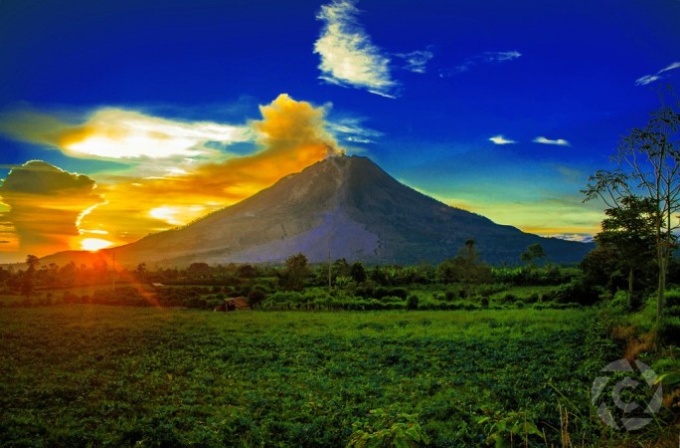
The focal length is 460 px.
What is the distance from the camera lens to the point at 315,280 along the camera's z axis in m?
58.7

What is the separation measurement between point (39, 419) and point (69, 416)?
50cm

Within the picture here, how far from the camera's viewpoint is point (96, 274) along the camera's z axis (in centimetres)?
6831

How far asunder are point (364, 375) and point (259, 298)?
28.8 m

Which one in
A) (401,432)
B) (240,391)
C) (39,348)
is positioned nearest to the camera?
(401,432)

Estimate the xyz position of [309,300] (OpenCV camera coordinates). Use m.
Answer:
(-2.73, 6.85, 41.34)

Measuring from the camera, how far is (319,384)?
12016 millimetres

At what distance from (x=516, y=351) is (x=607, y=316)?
9145 millimetres

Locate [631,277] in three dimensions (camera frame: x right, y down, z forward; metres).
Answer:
(16.27, 2.97, 25.61)

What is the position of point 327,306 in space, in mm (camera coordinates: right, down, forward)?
(-1042, 6877, 38500)

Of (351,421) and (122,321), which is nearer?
(351,421)

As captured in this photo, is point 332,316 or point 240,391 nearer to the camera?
point 240,391

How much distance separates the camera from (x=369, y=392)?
36.5 ft

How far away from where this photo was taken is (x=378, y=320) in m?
28.7

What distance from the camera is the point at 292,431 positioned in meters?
8.10

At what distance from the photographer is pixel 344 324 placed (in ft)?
88.4

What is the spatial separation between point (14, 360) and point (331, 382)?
1104cm

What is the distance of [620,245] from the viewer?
26.0 meters

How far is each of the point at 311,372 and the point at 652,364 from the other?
28.3ft

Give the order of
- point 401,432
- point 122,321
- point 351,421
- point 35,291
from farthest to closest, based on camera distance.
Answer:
point 35,291 → point 122,321 → point 351,421 → point 401,432

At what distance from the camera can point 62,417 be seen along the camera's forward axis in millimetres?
9062

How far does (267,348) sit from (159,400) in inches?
317

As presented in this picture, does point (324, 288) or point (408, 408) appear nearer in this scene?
point (408, 408)
